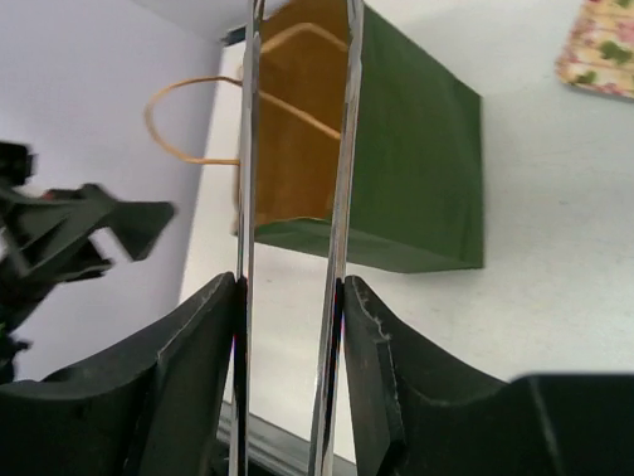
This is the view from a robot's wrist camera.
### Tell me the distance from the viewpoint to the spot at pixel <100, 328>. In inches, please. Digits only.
35.2

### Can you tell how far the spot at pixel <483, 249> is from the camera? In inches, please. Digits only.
22.0

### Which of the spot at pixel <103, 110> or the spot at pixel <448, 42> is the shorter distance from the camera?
spot at pixel <448, 42>

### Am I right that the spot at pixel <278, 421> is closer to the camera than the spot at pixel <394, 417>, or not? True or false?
false

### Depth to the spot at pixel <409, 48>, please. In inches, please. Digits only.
18.0

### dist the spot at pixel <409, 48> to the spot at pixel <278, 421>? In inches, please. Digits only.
21.5

